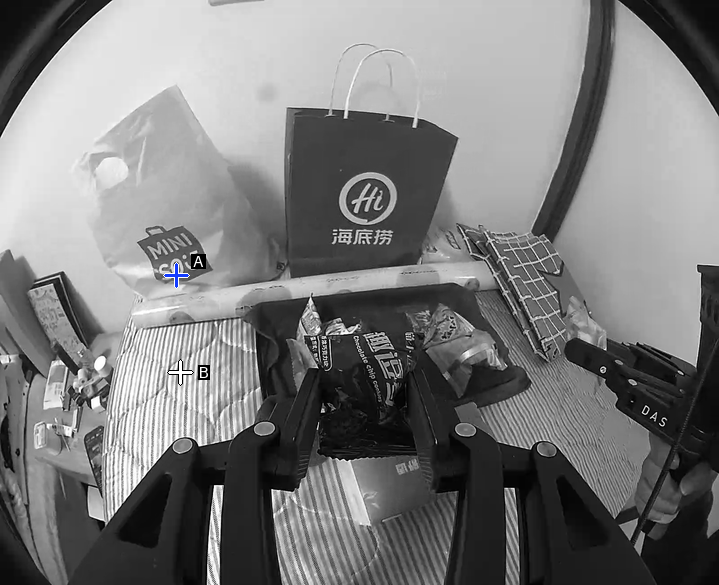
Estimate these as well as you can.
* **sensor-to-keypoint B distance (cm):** 30.1
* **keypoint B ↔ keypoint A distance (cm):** 13.2
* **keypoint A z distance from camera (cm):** 31.8
